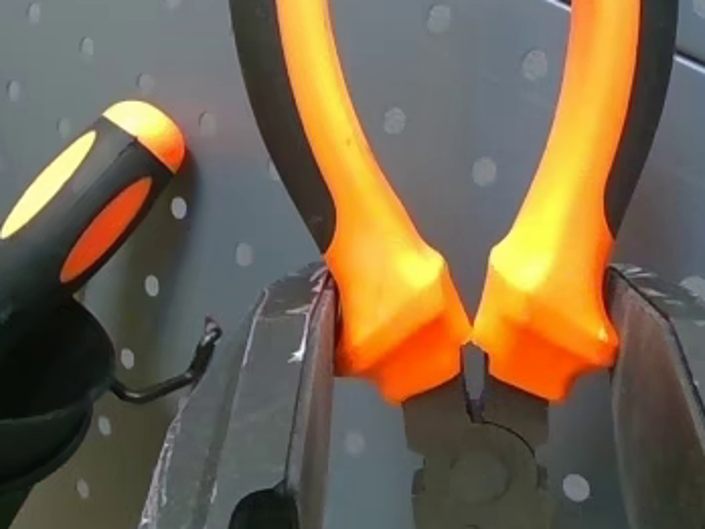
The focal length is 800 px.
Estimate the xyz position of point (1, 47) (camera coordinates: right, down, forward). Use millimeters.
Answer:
(-111, -69, 260)

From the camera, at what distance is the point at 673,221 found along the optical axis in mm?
157

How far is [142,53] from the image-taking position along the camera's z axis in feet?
0.747

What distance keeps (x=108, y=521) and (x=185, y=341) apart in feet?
0.234

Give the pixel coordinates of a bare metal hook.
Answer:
(201, 359)

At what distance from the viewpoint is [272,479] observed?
91mm

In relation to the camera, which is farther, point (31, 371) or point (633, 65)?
point (31, 371)

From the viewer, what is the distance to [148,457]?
24.5 cm

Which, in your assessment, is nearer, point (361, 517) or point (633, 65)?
point (633, 65)

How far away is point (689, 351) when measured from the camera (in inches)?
4.35

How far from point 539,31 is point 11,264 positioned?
0.439 feet

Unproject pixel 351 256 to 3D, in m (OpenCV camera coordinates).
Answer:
(0.000, -0.001, 0.136)

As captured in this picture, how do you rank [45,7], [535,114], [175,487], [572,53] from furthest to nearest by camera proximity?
[45,7], [535,114], [572,53], [175,487]

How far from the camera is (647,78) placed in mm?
120

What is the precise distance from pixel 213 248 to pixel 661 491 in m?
0.143

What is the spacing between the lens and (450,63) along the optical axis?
17.9cm

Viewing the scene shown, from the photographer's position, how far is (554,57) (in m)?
0.167

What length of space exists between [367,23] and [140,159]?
66 millimetres
